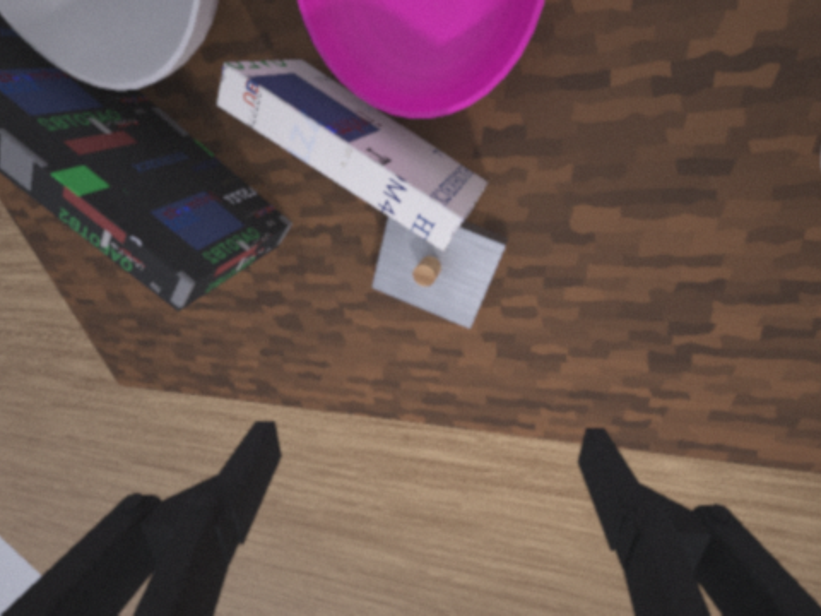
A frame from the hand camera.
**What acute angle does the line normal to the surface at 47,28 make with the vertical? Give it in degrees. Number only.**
70

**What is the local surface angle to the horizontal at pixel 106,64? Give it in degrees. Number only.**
67

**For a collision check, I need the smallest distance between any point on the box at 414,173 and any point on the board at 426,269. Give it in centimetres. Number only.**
1

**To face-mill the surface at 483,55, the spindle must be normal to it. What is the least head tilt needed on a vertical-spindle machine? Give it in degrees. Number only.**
41

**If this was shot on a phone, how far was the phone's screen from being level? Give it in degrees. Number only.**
37

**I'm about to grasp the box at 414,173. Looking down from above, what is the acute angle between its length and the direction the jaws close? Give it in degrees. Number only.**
27

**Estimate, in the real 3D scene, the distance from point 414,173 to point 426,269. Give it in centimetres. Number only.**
7

